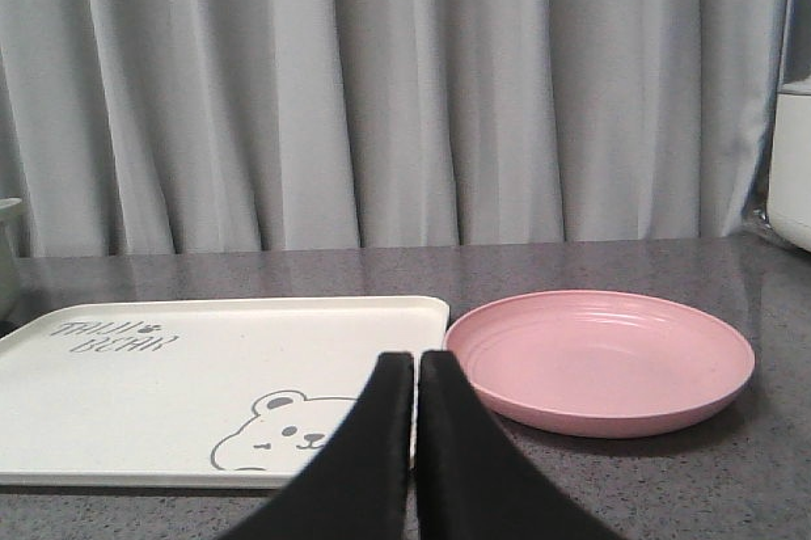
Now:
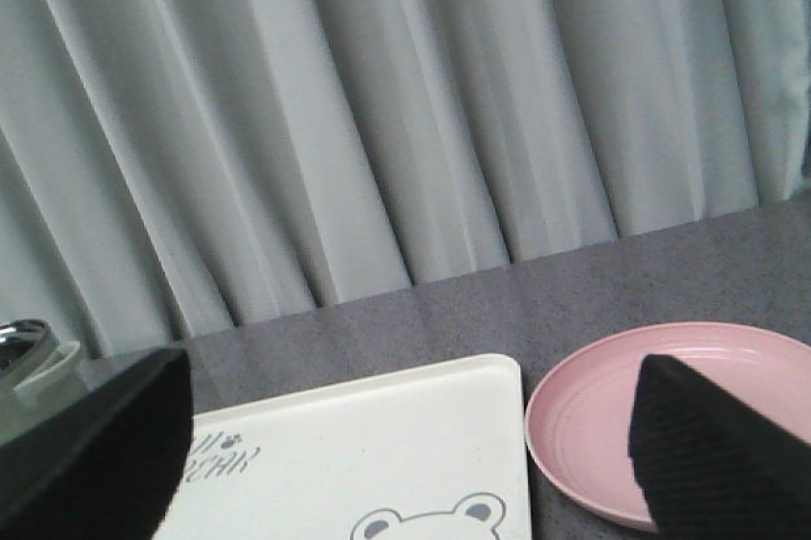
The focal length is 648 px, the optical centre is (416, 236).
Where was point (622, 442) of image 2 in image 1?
[531, 370]
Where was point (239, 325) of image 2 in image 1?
[179, 253]
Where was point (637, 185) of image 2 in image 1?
[591, 197]
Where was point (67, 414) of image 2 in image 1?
on the gripper
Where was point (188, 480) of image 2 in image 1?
[97, 350]
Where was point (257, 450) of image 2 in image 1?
[174, 337]
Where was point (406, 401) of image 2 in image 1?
[333, 321]
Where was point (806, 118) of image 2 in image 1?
[754, 163]
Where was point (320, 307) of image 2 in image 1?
[265, 250]
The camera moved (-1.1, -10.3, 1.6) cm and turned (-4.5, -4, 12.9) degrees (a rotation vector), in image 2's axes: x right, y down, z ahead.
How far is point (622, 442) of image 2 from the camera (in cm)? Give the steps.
Match in image 1: (531, 370)
Lens distortion: small
With the camera's turn undone = (531, 370) rotated by (4.5, 4, -12.9) degrees = (598, 286)
Shift in y = 286 - 442 = -156 px
Pixels from centre = 286 - 236 = 50 px
Depth = (focal length * move down - pixels from centre * move ahead) / shift = (648 * (-10.3) - 50 * 1.6) / (-156) = (-6674.4 - 80) / (-156) = -6754.4 / (-156) = 43.3 cm
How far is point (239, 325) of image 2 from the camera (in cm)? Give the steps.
Match in image 1: (179, 253)
Lens distortion: small
With the camera's turn undone = (179, 253) rotated by (4.5, 4, -12.9) degrees = (233, 249)
Shift in y = 249 - 325 = -76 px
Pixels from centre = 249 - 236 = 13 px
Depth = (focal length * move down - pixels from centre * move ahead) / shift = (648 * (-10.3) - 13 * 1.6) / (-76) = (-6674.4 - 20.8) / (-76) = -6695.2 / (-76) = 88.1 cm
